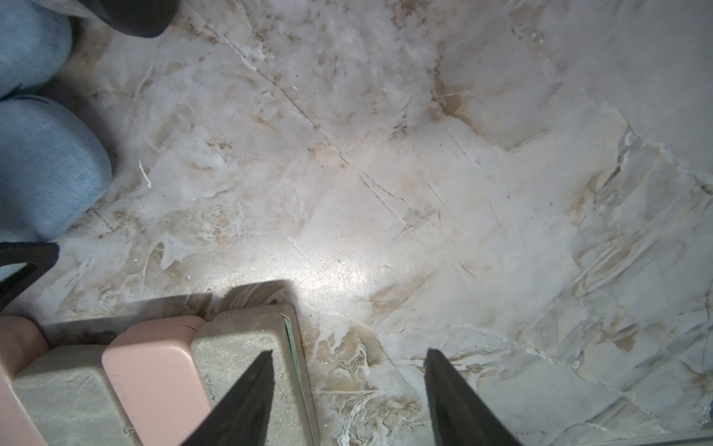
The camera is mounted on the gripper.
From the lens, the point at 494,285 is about 20.8 centimeters away.
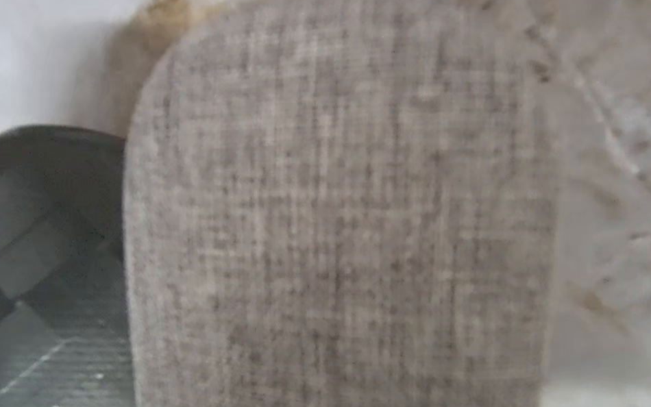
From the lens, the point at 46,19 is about 11.6 centimeters away.
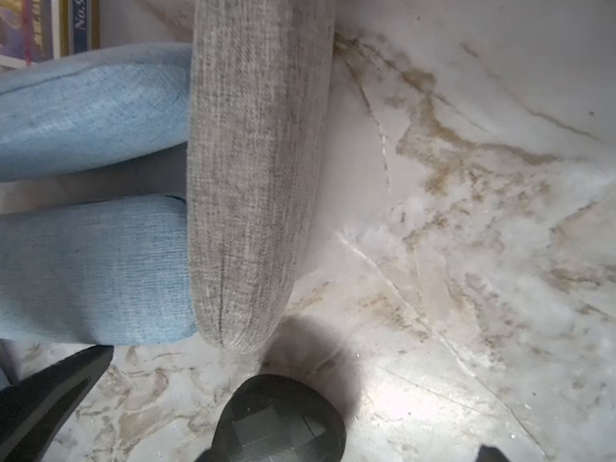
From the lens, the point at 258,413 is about 17.0 centimeters away.
